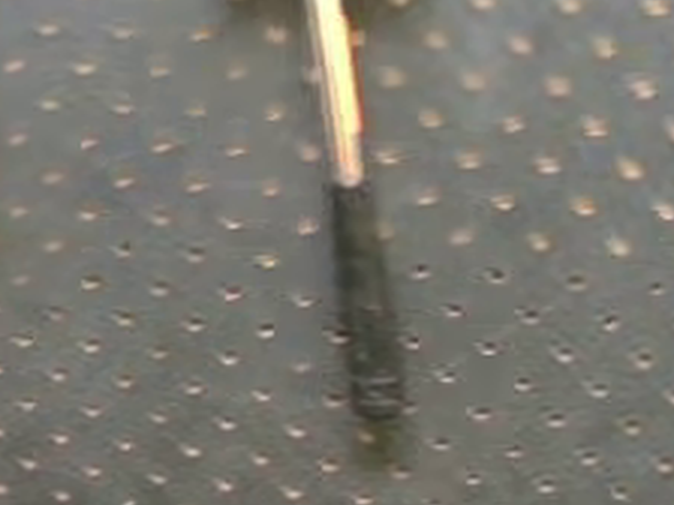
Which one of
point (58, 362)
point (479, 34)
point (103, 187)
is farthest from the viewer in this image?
point (58, 362)

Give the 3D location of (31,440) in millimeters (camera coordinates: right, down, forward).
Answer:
(-119, 73, 370)

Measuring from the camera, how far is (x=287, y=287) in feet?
1.12

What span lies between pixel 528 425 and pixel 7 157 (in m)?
0.20

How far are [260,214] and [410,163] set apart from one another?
5.3cm

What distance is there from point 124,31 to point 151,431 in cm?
14.7

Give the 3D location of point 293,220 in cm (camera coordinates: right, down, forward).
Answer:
(-1.6, -1.1, 33.6)

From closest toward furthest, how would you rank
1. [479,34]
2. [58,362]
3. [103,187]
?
[479,34], [103,187], [58,362]

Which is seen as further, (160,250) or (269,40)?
(160,250)

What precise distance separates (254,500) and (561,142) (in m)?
0.17

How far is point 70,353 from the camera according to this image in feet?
1.17

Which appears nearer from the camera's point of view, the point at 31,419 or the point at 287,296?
the point at 287,296

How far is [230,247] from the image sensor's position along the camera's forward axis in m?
0.34

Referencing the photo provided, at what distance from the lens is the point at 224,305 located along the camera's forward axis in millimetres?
347

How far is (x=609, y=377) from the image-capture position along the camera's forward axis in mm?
345

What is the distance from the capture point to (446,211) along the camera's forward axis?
33.1 centimetres

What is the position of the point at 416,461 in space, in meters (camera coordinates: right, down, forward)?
(0.028, 0.076, 0.360)

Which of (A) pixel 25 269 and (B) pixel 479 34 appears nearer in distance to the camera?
(B) pixel 479 34

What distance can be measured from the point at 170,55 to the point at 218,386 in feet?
0.39

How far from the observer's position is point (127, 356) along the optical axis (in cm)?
35.6

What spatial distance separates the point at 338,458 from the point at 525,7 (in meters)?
0.17

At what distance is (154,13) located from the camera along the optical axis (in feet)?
1.04

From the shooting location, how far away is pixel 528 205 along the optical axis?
329 millimetres
